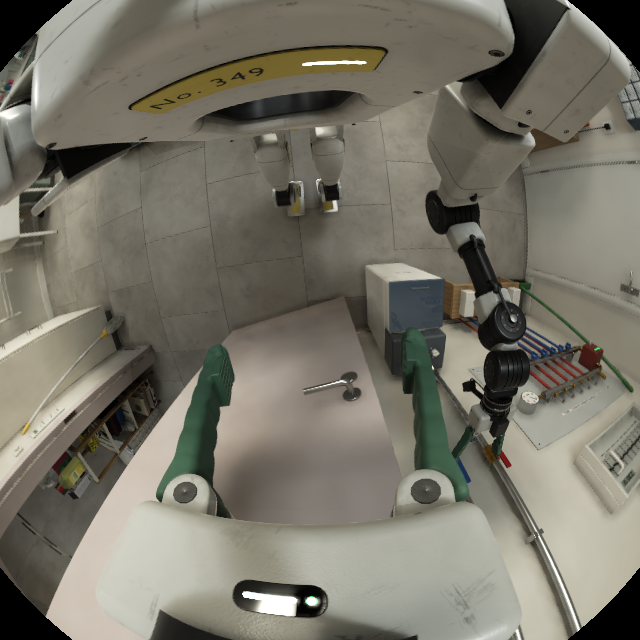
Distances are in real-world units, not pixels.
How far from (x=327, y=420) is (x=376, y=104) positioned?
65.0 cm

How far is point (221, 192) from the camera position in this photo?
1.373m

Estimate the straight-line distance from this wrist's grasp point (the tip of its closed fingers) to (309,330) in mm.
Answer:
1027

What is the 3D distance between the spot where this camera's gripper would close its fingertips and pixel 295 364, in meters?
0.750

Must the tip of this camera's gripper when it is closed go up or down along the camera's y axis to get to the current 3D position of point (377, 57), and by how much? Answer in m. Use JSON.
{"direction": "up", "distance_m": 0.228}

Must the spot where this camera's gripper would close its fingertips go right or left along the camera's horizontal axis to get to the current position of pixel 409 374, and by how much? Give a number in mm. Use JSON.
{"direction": "right", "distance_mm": 57}

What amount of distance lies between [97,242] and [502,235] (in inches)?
132.67

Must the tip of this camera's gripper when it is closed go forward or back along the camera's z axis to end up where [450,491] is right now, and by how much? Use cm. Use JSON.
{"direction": "back", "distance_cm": 12.3}

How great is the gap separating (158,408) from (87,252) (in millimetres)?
1692

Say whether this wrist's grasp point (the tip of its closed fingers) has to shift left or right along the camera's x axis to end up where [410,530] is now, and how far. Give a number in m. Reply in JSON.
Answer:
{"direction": "right", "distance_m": 0.024}

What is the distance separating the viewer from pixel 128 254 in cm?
149.2

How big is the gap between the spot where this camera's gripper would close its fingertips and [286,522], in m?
0.369

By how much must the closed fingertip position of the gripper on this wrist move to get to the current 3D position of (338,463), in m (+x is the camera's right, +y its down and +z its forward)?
(0.042, 0.263, 0.258)

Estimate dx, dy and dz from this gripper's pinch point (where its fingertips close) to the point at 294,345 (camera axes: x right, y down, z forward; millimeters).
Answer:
(-110, 88, 907)

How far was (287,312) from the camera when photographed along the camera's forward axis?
1.648 metres

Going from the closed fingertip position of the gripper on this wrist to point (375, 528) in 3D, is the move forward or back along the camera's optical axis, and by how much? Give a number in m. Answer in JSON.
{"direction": "back", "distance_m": 0.135}

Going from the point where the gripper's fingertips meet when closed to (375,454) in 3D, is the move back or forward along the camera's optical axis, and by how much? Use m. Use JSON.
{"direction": "forward", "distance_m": 0.251}

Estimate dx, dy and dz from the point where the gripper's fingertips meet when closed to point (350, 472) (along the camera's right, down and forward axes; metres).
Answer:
(0.063, 0.266, 0.228)

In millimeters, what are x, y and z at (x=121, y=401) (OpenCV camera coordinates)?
(-1545, 634, 1380)

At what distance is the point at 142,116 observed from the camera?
0.131 meters
